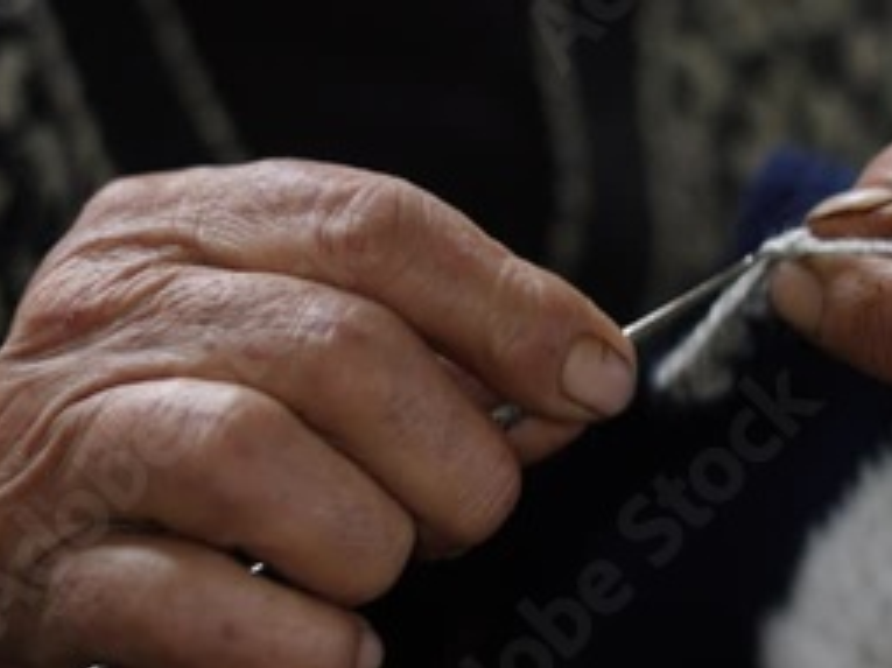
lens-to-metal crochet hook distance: 44.8 cm.
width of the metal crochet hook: 0.3 cm.
